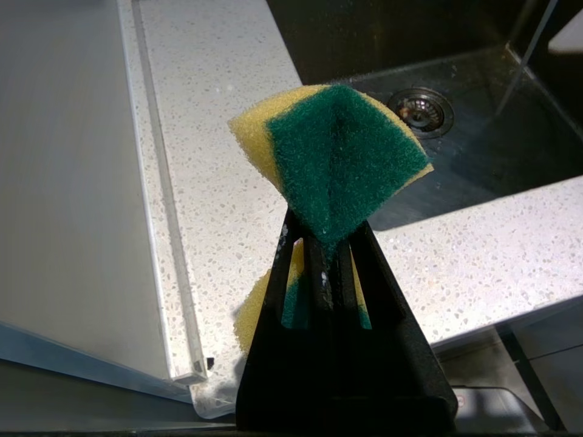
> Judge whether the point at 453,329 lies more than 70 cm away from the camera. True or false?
false
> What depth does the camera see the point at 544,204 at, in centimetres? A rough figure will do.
35 cm
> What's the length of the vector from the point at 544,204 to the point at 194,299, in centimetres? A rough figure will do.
31 cm
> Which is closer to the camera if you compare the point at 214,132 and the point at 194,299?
the point at 194,299
